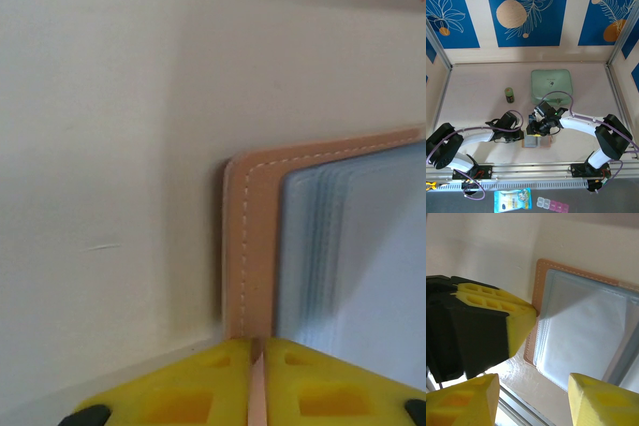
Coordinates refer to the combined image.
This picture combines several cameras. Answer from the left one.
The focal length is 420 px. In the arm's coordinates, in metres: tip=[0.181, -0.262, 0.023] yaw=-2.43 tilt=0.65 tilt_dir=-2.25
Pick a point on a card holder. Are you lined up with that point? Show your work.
Card holder: at (400, 246)
Where the gripper would land if lowered vertically: (238, 342)
Offset right in the image ≈ 0.038 m
Offset up in the image ≈ 0.019 m
Image right, in the arm's axes = (cos(yaw), sin(yaw)) = (cos(-2.43), sin(-2.43)) = (-0.757, -0.653)
Image up, in the arm's axes = (-sin(yaw), cos(yaw)) = (0.653, -0.757)
Move = offset right × image right + offset up × image up = 0.038 × (-0.757, -0.653) + 0.019 × (0.653, -0.757) = (-0.016, -0.039) m
New position = tip + move = (0.181, -0.262) + (-0.016, -0.039) = (0.165, -0.301) m
Length of the move = √((-0.016)² + (-0.039)²) = 0.042 m
Lined up (within 0.02 m)? 0.042 ≥ 0.02, so no
